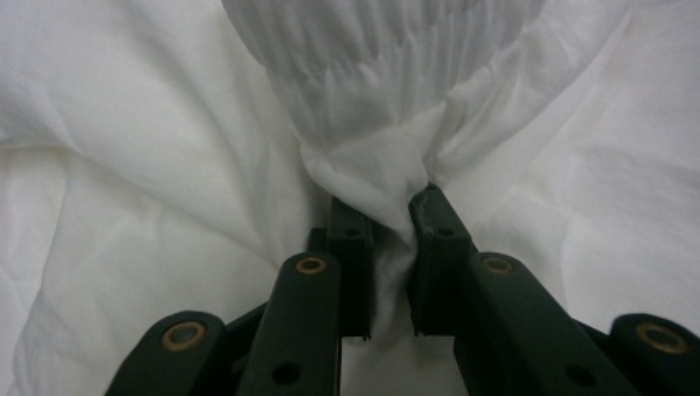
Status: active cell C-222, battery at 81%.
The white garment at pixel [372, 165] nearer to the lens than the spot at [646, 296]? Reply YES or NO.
YES
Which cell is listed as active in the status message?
Cell C-222
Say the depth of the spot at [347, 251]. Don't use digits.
Eight centimetres
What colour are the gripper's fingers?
The gripper's fingers are black.
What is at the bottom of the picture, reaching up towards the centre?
A two-fingered gripper
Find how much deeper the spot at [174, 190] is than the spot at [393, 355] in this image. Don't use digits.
Three centimetres
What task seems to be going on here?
The gripper seems to be grasping a piece of fabric.
